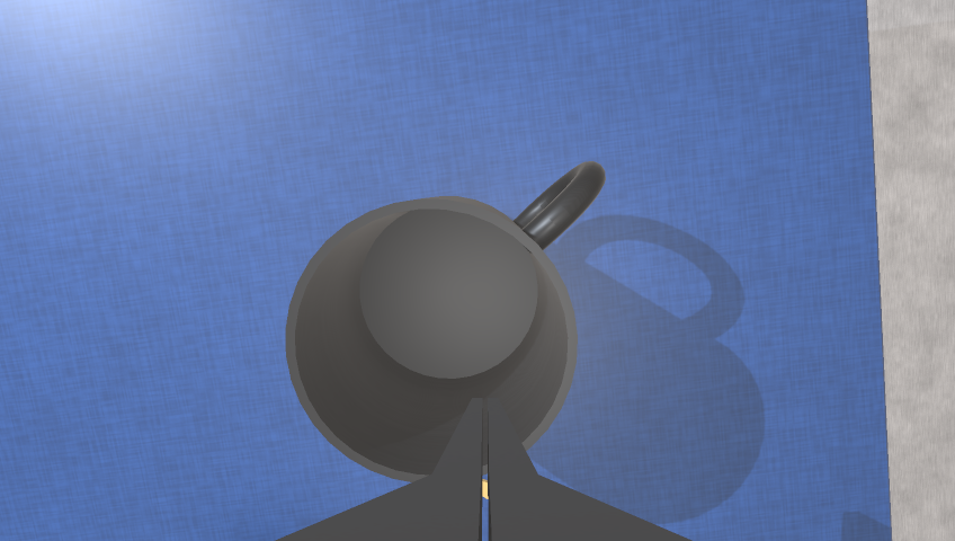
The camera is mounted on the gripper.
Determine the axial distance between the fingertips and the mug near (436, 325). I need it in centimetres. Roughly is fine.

I'd say 16 centimetres.

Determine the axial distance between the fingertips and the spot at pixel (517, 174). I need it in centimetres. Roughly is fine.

I'd say 16 centimetres.

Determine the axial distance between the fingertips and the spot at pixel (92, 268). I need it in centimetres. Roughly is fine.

I'd say 16 centimetres.

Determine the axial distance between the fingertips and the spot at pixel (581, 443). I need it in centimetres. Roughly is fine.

I'd say 16 centimetres.

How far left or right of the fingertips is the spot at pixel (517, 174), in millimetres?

Estimate: 15 millimetres right.

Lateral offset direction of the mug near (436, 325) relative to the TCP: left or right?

My answer: left.

